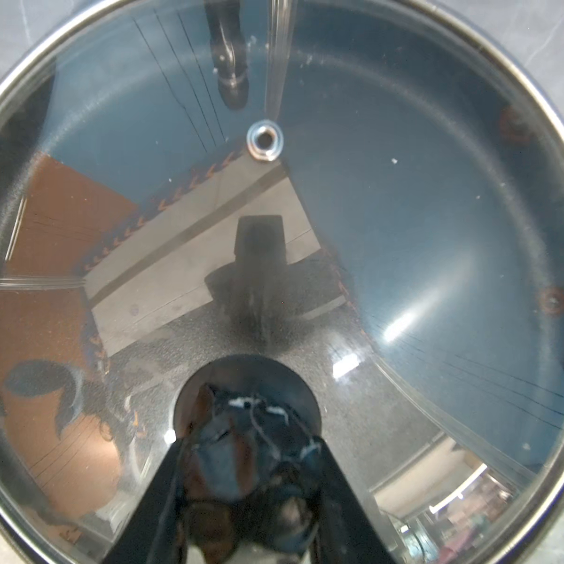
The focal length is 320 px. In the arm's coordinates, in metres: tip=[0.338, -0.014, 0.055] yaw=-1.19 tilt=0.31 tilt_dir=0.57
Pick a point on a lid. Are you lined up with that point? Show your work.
Lid: pixel (301, 183)
Where the gripper would land: (256, 390)
Error right in the picture ≈ 0.016 m
Error up in the picture ≈ 0.079 m
Picture right, in the arm's axes = (cos(yaw), sin(yaw)) = (cos(-1.19), sin(-1.19)) = (0.372, -0.928)
Picture up, in the arm's axes = (-sin(yaw), cos(yaw)) = (0.928, 0.372)
Move = error right × picture right + error up × picture up = 0.016 × (0.372, -0.928) + 0.079 × (0.928, 0.372) = (0.079, 0.015) m
New position = tip + move = (0.338, -0.014) + (0.079, 0.015) = (0.417, 0.001) m
Length of the move = √(0.079² + 0.015²) = 0.080 m
Lined up (within 0.02 m)? 0.080 ≥ 0.02, so no
